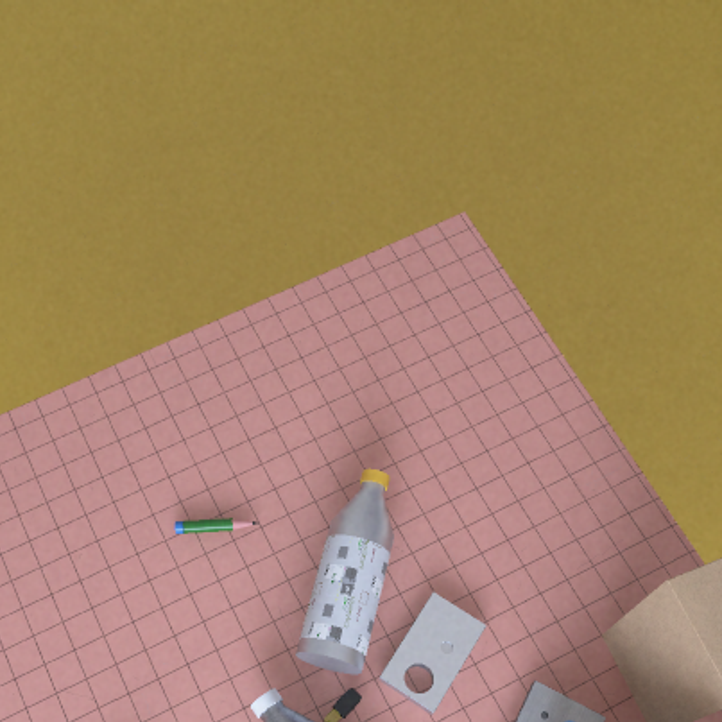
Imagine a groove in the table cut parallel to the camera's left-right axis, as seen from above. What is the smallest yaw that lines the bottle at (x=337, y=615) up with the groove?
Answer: About 77°
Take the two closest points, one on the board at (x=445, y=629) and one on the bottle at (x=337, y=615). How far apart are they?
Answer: About 2.1 cm
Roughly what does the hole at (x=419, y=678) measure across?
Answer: About 3.0 cm
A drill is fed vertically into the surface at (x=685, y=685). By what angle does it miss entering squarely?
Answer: About 90°
